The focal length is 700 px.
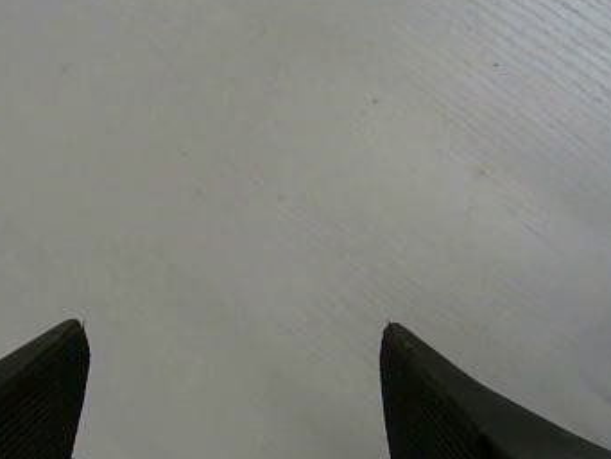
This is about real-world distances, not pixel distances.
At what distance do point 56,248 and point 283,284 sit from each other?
0.534ft

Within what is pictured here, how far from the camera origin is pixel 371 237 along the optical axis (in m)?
0.375

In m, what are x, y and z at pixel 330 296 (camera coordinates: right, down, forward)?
(0.013, 0.037, 0.383)

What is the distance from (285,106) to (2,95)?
0.208 meters

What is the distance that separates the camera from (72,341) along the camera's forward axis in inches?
5.25

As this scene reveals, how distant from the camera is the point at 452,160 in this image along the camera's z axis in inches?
14.16

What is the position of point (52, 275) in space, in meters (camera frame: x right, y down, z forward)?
(-0.166, 0.030, 0.452)

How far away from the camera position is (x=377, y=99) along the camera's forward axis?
1.224 feet

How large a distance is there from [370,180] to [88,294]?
197mm

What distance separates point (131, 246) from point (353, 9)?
0.190m

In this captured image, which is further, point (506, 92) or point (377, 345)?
point (377, 345)

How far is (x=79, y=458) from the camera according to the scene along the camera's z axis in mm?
448

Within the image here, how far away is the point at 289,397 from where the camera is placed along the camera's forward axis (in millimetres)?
393

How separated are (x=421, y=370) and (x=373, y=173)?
0.875ft

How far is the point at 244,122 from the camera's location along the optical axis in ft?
1.314

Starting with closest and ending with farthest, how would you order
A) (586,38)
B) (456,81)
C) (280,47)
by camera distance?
(586,38), (456,81), (280,47)

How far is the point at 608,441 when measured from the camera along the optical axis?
33.5 centimetres

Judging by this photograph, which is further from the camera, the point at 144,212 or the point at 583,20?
the point at 144,212

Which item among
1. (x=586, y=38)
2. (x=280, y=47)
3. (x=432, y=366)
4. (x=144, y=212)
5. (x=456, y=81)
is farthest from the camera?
(x=144, y=212)

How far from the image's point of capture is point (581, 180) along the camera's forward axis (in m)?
0.338

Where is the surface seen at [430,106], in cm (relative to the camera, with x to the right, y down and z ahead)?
(6.3, -6.2, 36.3)

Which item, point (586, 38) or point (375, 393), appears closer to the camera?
point (586, 38)

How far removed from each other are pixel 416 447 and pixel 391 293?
0.259 m
